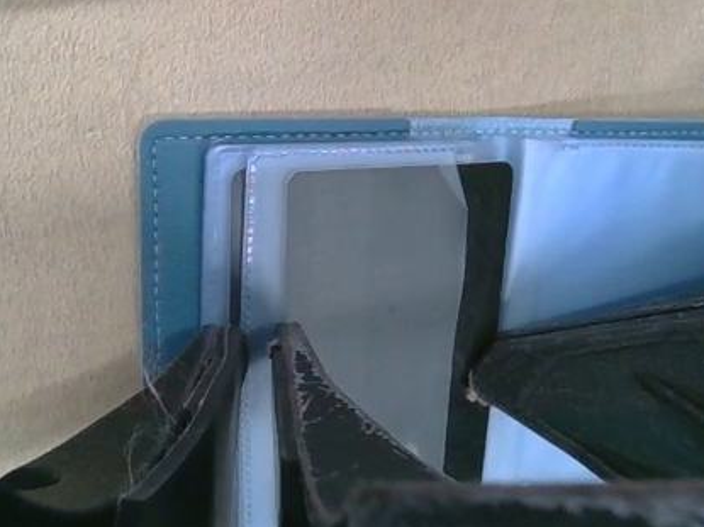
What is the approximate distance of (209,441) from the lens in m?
0.099

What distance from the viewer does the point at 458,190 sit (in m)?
0.167

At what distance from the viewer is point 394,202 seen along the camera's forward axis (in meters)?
0.162

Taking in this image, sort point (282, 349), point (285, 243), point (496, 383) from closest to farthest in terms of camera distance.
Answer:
point (282, 349)
point (285, 243)
point (496, 383)

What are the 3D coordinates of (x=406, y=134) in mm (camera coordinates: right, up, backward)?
(12, 29, -163)

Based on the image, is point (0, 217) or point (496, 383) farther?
point (496, 383)

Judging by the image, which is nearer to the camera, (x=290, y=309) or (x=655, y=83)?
(x=290, y=309)

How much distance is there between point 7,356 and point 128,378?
2.5 centimetres

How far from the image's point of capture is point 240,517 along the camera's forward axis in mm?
169

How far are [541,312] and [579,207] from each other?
0.027 m

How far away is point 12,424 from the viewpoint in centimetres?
14.6

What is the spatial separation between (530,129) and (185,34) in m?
0.085

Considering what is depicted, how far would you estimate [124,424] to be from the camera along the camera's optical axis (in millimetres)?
90

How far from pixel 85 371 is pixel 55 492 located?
8.8cm

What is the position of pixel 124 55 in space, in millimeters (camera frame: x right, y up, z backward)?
(-43, 39, -132)

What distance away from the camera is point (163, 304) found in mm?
150

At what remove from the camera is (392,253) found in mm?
165

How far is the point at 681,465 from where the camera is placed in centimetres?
16.0

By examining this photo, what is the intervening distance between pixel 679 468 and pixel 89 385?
125 millimetres

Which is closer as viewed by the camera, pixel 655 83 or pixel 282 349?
pixel 282 349

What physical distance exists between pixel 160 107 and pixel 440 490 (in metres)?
0.120

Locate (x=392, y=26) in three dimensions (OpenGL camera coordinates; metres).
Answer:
(0.009, 0.051, -0.154)

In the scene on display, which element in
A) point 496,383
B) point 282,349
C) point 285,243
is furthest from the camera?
point 496,383
